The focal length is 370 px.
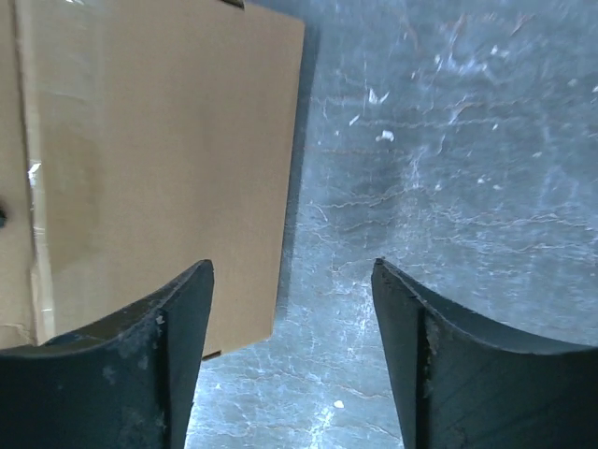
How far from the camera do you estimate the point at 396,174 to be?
0.766ft

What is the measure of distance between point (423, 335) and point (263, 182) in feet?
0.504

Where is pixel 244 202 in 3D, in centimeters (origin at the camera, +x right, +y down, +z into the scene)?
(-3.2, -1.3, 21.8)

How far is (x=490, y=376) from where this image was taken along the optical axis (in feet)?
0.202

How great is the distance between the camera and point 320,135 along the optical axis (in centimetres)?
23.6

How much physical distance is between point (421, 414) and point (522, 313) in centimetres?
18.8

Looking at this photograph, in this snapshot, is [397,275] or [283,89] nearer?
[397,275]

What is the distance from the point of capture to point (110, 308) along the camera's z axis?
0.559ft

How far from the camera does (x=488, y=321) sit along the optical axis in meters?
0.087

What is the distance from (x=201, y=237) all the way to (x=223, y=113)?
0.067m

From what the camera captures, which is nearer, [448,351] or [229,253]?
[448,351]

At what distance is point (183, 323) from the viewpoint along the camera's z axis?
0.111 m

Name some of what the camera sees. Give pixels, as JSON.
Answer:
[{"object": "box", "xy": [158, 140]}]

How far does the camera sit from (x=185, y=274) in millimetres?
128

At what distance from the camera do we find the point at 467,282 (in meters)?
0.242

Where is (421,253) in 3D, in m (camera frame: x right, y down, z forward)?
(0.083, 0.019, 0.243)

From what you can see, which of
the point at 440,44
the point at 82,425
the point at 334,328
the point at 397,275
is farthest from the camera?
the point at 334,328

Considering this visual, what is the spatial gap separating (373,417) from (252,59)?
26.5cm
